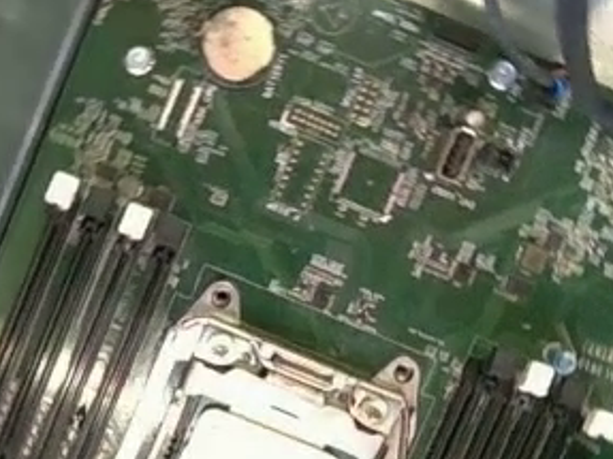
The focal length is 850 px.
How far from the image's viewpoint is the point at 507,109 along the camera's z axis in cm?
24.5

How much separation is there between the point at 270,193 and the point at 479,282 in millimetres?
65

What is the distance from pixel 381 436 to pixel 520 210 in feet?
0.248

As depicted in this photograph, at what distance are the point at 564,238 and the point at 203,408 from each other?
114 millimetres

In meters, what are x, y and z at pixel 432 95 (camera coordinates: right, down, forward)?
(0.035, -0.038, 0.242)

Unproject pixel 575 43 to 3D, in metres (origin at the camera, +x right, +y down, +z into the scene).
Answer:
(0.061, -0.043, 0.199)

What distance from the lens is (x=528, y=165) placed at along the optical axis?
24.6 centimetres

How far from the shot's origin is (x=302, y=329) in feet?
0.800

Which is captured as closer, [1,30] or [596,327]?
[1,30]

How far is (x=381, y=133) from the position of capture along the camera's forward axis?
0.242m

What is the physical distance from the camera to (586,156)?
24.8 centimetres

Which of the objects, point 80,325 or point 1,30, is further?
point 80,325

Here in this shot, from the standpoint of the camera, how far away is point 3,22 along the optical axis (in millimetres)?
171

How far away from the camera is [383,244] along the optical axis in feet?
0.800

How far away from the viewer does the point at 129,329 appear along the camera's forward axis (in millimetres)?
236

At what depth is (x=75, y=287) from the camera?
0.769 feet

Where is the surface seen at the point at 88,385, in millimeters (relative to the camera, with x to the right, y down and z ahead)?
(-62, 44, 237)

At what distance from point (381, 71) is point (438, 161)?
0.030 meters

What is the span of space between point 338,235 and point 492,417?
0.067m

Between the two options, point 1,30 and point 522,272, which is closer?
point 1,30

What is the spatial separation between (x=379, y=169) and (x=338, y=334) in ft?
0.158
